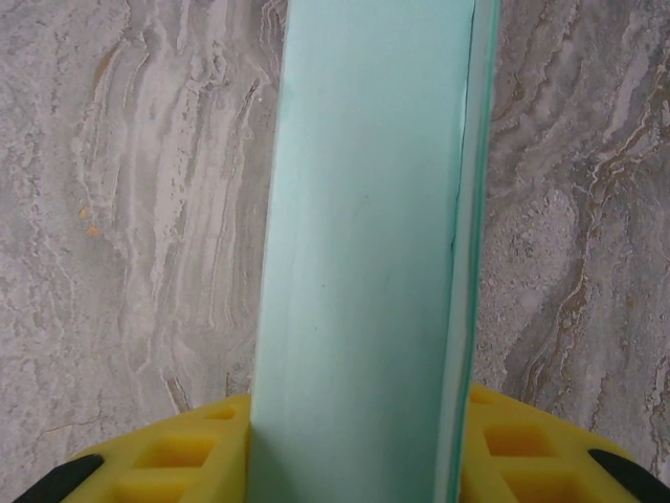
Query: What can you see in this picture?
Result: A long, pale turquoise box-like object is held between yellow gripper fingers above a grey, marble-patterned surface.
Query: Can you estimate how far the box at (366, 262) is from the point at (51, 290)?
Result: Approximately 5.4 inches
Query: Is the point at (570, 91) nearer to the point the photo was taken from than the point at (51, 290)?
Result: No
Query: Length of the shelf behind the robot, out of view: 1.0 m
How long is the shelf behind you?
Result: The shelf behind me is 1.0 m long.
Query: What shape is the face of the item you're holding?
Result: A long rectangle
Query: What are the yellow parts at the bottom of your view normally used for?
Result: They are gripper fingers, used for grasping and holding objects.
Query: Judging by depth only, is the box at (366, 262) nearer to the viewer than the point at (205, 223)?
Result: Yes
